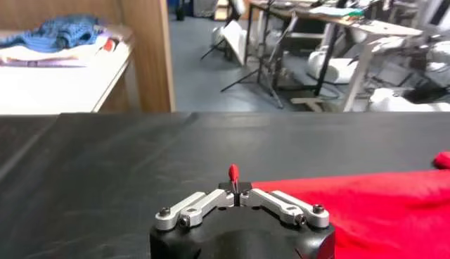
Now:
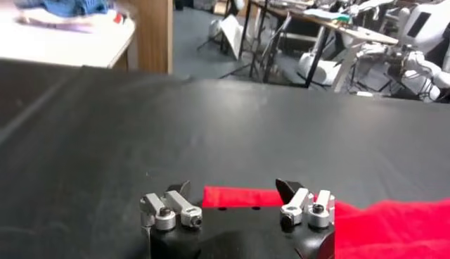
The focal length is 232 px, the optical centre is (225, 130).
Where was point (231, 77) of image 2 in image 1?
[238, 85]
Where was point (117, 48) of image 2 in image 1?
[107, 81]
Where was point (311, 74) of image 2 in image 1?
[322, 75]
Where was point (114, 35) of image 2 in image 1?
[104, 65]
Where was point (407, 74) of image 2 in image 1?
[434, 67]
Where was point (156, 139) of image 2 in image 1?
[148, 229]
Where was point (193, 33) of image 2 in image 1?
[196, 42]
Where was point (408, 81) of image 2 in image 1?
[436, 74]
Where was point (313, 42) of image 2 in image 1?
[321, 39]
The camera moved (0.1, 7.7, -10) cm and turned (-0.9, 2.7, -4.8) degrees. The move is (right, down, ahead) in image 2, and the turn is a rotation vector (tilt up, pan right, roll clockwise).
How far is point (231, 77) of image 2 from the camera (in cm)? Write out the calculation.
Match in image 1: (238, 85)
Lens distortion: small
With the camera's turn undone = (238, 85) rotated by (0.9, -2.7, 4.8) degrees = (231, 82)
Disparity in y = 82 - 77 = 5 px, too small to triangulate
Depth by eye ~ 255.1 cm
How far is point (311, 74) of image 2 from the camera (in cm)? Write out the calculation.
Match in image 1: (322, 75)
Lens distortion: small
With the camera's turn undone = (322, 75) rotated by (0.9, -2.7, 4.8) degrees = (314, 80)
Disparity in y = 80 - 74 = 6 px, too small to triangulate
Depth by eye ~ 236.1 cm
